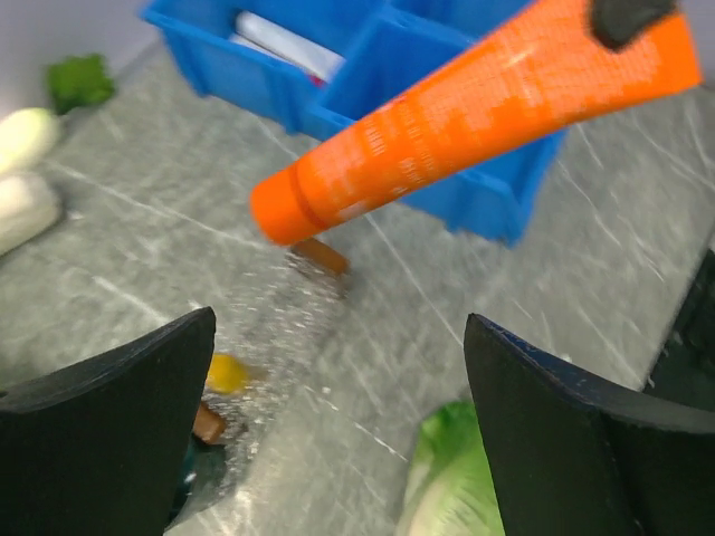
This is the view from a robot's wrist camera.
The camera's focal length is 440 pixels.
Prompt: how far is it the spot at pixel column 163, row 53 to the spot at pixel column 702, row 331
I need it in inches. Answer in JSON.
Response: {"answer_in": 28.8}

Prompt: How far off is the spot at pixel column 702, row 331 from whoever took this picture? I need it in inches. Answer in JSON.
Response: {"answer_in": 17.4}

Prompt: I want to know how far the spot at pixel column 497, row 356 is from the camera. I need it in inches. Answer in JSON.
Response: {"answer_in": 4.5}

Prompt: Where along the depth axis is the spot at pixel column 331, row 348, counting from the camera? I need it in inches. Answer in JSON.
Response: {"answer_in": 17.6}

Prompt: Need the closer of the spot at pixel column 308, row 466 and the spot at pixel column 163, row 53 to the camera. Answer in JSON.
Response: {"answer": "spot at pixel column 308, row 466"}

